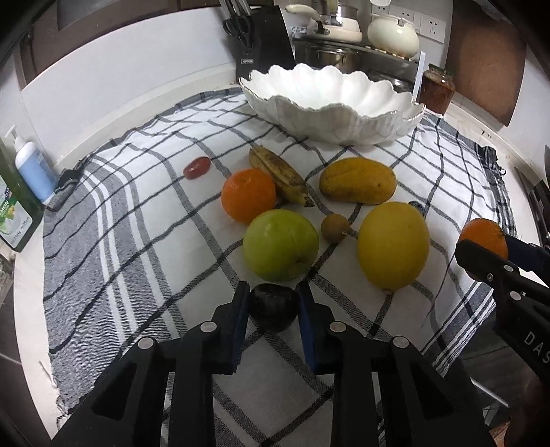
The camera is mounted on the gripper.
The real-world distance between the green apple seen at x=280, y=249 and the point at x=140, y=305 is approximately 12.1 cm.
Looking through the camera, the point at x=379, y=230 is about 12.1 cm away.
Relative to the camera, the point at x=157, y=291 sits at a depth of 14.2 cm.
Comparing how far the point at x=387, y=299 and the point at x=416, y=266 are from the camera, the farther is the point at x=387, y=299.
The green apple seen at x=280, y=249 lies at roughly 12.0 cm from the camera.
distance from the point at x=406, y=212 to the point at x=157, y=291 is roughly 19.0 cm
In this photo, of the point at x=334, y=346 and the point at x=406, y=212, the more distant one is the point at x=406, y=212.
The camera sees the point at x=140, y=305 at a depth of 13.3 cm.
